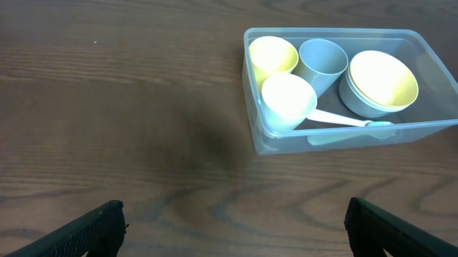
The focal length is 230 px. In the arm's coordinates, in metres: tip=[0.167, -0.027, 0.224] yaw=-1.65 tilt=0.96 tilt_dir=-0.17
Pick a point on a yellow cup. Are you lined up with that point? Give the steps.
Yellow cup: pixel (274, 54)
Going straight down, the gripper lands at: (205, 240)
Gap right in the picture: about 0.092 m
Gap up in the picture: about 0.268 m
Picture right, in the arm's axes = (cos(yaw), sin(yaw)) = (cos(-1.65), sin(-1.65)) = (-0.079, -0.997)
Picture up, in the arm's axes = (-sin(yaw), cos(yaw)) = (0.997, -0.079)
Move = gap right * picture right + gap up * picture up = 0.092 * (-0.079, -0.997) + 0.268 * (0.997, -0.079) = (0.260, -0.113) m
New position = tip + move = (0.167, -0.027) + (0.260, -0.113) = (0.427, -0.140) m
Distance to move = sqrt(0.260^2 + (-0.113)^2) = 0.283 m
Lined up (within 0.02 m)? 0.283 >= 0.02, so no
